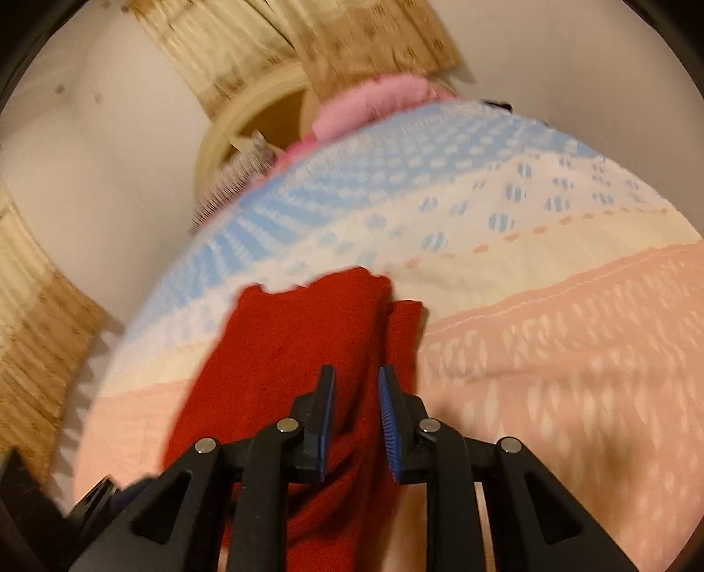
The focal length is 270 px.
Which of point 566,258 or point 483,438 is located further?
point 566,258

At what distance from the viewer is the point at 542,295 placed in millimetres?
160

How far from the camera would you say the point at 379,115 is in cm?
86.4

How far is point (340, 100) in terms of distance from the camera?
1.00m

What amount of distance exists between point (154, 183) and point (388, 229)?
7.187 ft

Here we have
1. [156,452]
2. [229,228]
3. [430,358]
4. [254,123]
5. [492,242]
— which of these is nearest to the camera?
[430,358]

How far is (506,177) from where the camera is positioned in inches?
10.59

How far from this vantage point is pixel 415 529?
10.5 centimetres

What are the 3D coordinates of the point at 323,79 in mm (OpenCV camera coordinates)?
(-168, -1203, 1081)

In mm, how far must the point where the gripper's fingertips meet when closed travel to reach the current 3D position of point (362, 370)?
27

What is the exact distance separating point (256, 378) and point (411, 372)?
4.42 inches

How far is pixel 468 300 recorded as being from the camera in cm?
19.1

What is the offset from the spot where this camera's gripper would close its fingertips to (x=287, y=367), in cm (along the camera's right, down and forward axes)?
(-4.7, 0.8, 4.9)

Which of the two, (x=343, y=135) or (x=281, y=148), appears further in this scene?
(x=281, y=148)

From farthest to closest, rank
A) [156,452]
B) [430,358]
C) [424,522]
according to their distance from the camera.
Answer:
[156,452], [430,358], [424,522]

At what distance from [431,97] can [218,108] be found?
1281 mm

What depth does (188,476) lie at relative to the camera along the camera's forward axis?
0.05 m

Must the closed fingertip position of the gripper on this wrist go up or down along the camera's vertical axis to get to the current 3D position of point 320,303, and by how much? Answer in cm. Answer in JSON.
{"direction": "up", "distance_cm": 3.6}

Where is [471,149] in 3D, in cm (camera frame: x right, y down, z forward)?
(19.2, -25.1, 36.3)

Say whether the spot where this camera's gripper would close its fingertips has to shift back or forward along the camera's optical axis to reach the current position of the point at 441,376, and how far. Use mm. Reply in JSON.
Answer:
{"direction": "forward", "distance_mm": 37}

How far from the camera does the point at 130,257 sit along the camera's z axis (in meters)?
1.52

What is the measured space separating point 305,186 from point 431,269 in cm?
52.8

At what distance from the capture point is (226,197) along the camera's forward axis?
4.335ft

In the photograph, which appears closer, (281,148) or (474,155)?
(474,155)

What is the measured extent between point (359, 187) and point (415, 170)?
107 mm

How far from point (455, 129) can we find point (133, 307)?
215.9cm

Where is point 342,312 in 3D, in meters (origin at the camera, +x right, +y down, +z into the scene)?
(-0.009, 0.007, 0.192)
